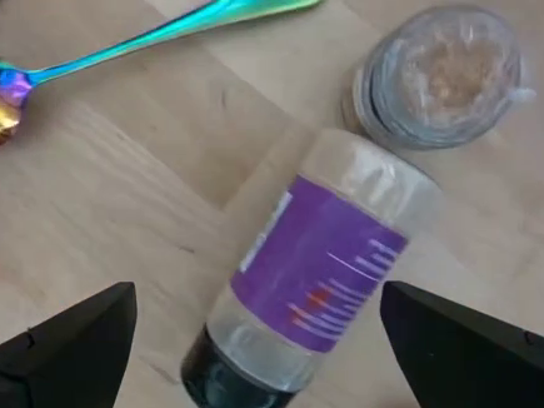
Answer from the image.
Since the purple label won't move, the small jar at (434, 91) must go to the left in the image to meet it.
The small jar sits, compared with the black lid, to the right in the photo.
Looking at the image, the purple label is positioned relative to the small jar in this vertical direction: down.
